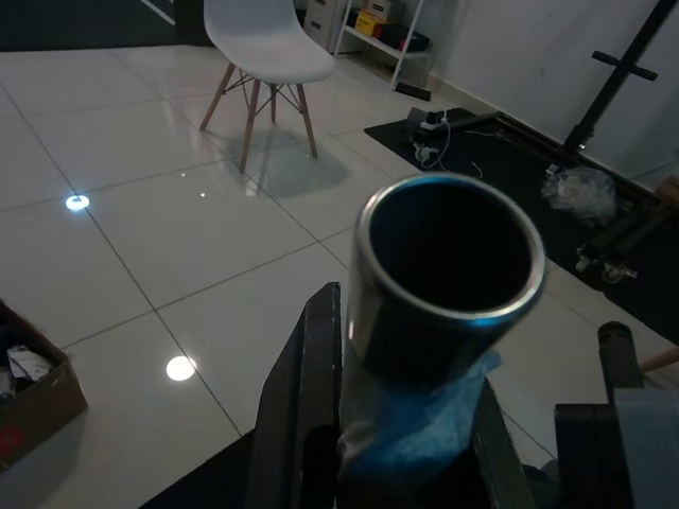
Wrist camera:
Give me the range from the camera to pixel x=76, y=222. Give it in cm.
=> 122.1
Give me the range from the camera to pixel x=220, y=337. Give it in cm.
=> 104.6
Give me the range from the camera to pixel x=296, y=242. Give it in cm.
=> 134.6
Give me the range from the camera to pixel x=239, y=284. Give it in cm.
=> 117.5
Give me the range from the camera to pixel x=174, y=295. Give it in cm.
=> 110.9
